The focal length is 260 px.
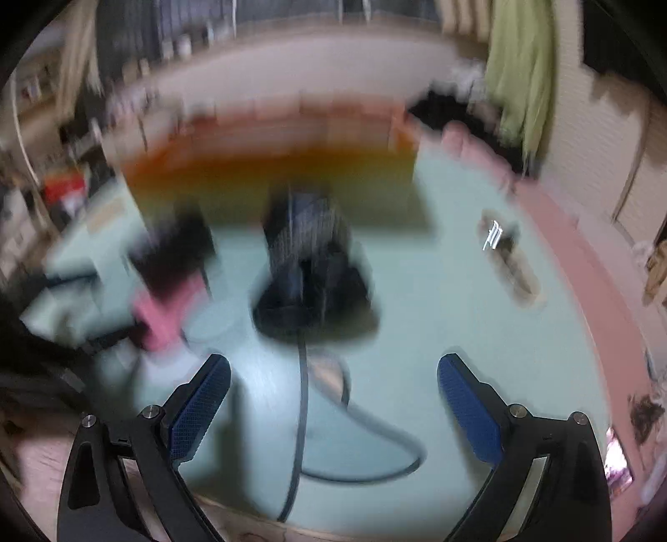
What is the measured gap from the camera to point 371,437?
0.313 feet

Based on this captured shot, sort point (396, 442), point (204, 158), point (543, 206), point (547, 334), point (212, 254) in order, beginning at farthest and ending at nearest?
point (543, 206), point (212, 254), point (204, 158), point (547, 334), point (396, 442)

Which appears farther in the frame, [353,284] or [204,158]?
[204,158]

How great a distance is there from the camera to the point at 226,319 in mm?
137

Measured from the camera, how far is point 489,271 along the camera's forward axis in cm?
15.8

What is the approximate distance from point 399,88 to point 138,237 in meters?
1.402

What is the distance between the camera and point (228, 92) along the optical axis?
3.587 ft

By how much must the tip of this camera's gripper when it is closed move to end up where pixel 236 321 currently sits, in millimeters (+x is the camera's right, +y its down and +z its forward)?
(-55, -14, 7)

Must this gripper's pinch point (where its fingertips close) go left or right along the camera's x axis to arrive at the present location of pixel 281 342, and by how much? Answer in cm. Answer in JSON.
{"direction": "left", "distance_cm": 2.8}

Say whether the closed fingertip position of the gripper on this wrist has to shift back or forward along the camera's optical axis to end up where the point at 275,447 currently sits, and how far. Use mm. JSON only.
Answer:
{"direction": "back", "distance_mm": 37}

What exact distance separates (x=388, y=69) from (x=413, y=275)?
54.51 inches

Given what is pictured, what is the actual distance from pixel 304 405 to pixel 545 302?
17.4 centimetres

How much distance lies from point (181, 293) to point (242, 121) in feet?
0.665

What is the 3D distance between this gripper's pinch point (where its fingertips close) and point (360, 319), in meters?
0.023

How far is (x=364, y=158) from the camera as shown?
0.453 feet

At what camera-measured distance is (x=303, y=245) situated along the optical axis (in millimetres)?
118

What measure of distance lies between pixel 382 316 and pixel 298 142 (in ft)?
0.370

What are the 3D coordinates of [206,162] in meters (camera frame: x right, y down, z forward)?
(-0.087, -0.082, 0.147)

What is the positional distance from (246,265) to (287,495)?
13.9cm

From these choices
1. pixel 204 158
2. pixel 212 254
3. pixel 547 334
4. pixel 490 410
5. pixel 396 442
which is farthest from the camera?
pixel 212 254

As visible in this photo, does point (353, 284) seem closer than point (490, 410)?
No

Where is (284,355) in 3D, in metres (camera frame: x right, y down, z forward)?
(-0.024, 0.036, 0.123)

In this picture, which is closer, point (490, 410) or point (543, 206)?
point (490, 410)

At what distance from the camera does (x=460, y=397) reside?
0.266 feet

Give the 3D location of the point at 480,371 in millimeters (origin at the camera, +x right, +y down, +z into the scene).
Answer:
(76, 46, 112)

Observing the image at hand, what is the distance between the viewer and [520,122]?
67.8 centimetres

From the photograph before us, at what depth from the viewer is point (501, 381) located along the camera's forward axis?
0.106 meters
